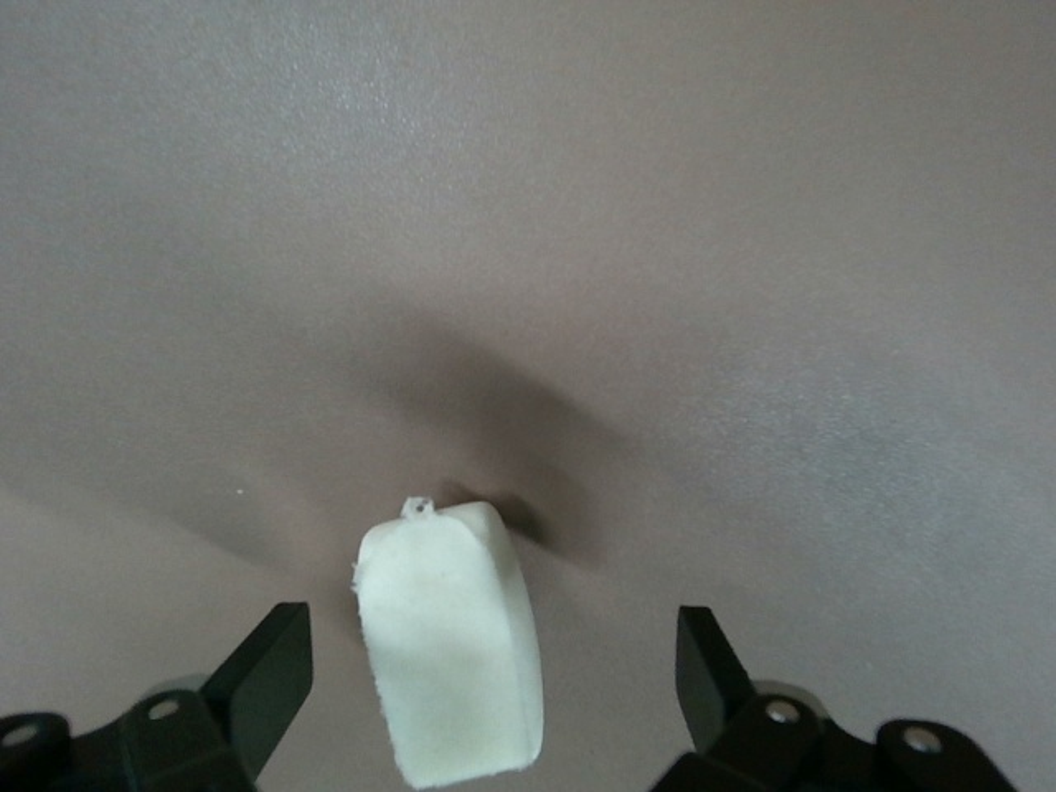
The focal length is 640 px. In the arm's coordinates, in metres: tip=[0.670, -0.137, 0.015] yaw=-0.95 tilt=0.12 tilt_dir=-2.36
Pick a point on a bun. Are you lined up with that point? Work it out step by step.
Bun: pixel (454, 641)
Going straight down, the gripper lands at: (493, 644)
Offset right in the picture ≈ -0.007 m
Offset up in the picture ≈ 0.013 m
Picture right, in the arm's axes = (cos(yaw), sin(yaw)) = (cos(-0.95), sin(-0.95)) = (0.582, -0.813)
Picture up, in the arm's axes = (-sin(yaw), cos(yaw)) = (0.813, 0.582)
Move = offset right · picture right + offset up · picture up = -0.007 · (0.582, -0.813) + 0.013 · (0.813, 0.582) = (0.006, 0.013) m
Goal = tip + move = (0.670, -0.137) + (0.006, 0.013) = (0.676, -0.124) m
Length of the move = √(0.006² + 0.013²) = 0.014 m
Lined up (within 0.02 m)? 0.014 < 0.02, so yes
